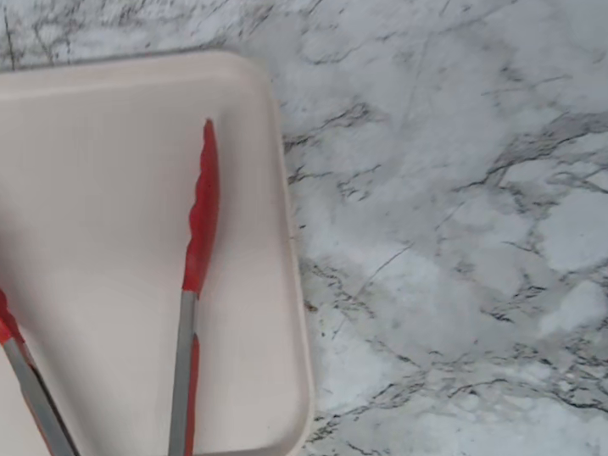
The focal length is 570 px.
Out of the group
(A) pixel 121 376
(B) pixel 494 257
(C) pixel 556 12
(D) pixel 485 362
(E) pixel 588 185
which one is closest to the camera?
(A) pixel 121 376

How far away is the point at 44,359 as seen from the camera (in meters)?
0.273

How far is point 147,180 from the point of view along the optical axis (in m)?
0.316

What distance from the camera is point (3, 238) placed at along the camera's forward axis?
0.293m

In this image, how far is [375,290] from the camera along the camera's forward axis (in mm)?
314

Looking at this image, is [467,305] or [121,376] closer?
[121,376]

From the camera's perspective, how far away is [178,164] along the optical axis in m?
0.322

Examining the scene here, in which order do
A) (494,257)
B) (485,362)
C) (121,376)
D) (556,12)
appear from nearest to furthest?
(121,376), (485,362), (494,257), (556,12)

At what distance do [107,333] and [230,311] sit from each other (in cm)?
6.6

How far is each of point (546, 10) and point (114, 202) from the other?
0.281 meters

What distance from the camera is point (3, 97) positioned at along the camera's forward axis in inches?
12.65

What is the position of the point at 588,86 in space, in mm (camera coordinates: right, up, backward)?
(156, 73, -374)

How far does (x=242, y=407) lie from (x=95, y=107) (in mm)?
184

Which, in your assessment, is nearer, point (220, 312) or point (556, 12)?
point (220, 312)

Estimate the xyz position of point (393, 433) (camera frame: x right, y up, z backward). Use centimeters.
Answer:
(4.1, -9.6, -28.9)

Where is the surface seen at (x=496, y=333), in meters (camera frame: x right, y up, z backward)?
(0.094, -0.052, -0.314)

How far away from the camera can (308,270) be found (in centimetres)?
31.3

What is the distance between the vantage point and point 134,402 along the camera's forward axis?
10.74 inches

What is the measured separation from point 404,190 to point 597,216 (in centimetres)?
10.2

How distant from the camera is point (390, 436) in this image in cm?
28.8

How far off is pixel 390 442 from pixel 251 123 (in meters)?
0.179

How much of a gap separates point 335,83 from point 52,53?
17.4cm

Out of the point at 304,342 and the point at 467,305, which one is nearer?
the point at 304,342
